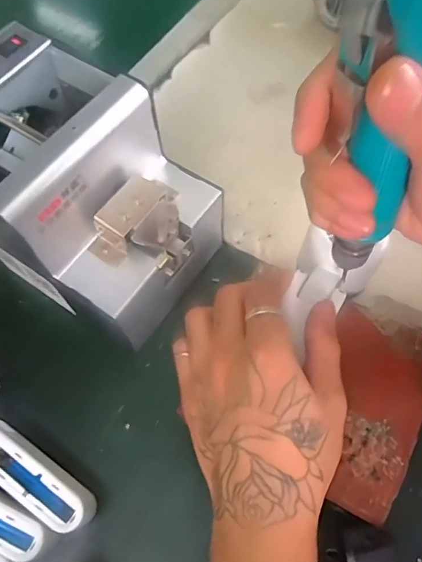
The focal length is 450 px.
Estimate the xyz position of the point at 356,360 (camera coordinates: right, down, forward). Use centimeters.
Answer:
(10.7, 5.9, 32.8)

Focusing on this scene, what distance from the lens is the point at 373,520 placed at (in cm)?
26.4

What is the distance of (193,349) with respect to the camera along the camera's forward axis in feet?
0.937

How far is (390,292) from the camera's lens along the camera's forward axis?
36.4 centimetres

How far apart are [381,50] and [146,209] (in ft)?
0.600

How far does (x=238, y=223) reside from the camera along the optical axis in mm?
408

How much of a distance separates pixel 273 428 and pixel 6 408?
0.702 feet

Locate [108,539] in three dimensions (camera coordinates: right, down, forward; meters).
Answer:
(-0.067, 0.169, 0.295)

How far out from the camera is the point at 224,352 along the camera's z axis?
0.258 m

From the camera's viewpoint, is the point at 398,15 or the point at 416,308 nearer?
the point at 398,15

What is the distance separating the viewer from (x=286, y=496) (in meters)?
0.227

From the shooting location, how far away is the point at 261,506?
22.6 centimetres

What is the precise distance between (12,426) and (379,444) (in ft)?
0.844

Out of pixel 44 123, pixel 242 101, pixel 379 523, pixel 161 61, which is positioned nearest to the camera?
pixel 379 523

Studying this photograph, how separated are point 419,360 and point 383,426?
53 millimetres

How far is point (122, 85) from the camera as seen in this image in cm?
28.2

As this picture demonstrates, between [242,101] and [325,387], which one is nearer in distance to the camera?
[325,387]

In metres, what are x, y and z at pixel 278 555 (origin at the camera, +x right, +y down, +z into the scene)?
(0.033, 0.135, 0.219)

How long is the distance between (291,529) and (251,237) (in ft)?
0.788

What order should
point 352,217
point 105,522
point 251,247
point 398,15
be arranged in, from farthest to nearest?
point 251,247
point 105,522
point 352,217
point 398,15

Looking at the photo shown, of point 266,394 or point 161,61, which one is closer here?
point 266,394

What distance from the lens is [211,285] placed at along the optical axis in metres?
0.379

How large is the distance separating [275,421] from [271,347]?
0.038m
